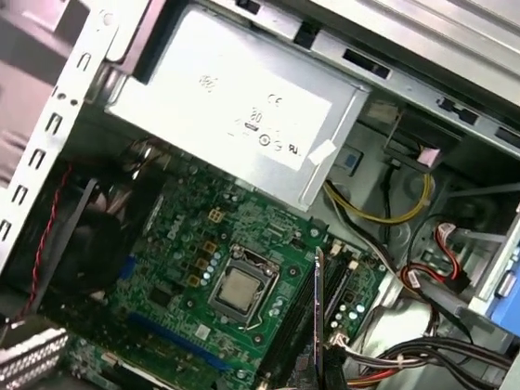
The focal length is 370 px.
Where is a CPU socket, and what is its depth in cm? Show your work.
Position in the image: (246, 282)
Edge pixels: (229, 317), (258, 256)
Apparent size = √((258 - 229)² + (317 - 256)²) = 68 px
Physical size ≈ 6.6 cm
Distance from the camera = focal length · physical size / apparent size = 370 · 6.6 / 68 = 35.9 cm
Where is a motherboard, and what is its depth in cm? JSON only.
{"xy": [205, 318], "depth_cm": 36.1}
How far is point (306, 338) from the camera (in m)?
0.352
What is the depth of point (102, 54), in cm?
19.9
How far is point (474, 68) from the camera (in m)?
0.189
